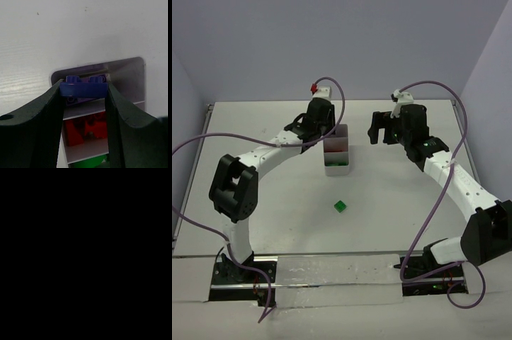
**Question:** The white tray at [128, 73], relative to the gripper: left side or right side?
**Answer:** right

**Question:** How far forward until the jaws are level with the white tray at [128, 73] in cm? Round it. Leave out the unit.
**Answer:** 5

